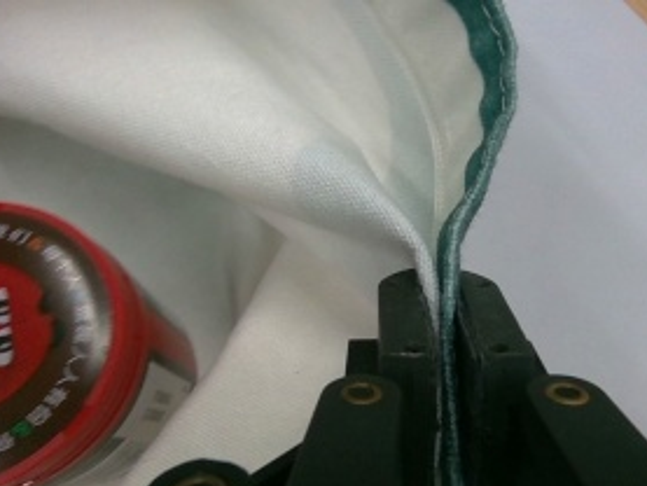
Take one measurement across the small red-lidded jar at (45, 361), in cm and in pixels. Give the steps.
Real size ≈ 5.9 cm
Edge pixels: (45, 213), (45, 482)
Size in pixels = 482 - 213 = 269 px
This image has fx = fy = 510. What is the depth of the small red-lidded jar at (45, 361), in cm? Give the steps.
Depth = focal length × real size / size in pixels = 510 × 5.9 / 269 = 11.2 cm
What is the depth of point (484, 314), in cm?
8.9
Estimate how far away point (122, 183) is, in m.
0.194
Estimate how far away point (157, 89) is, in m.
0.146
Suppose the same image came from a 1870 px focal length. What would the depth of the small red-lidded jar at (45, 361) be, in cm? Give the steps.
Depth = focal length × real size / size in pixels = 1870 × 5.9 / 269 = 41.0 cm
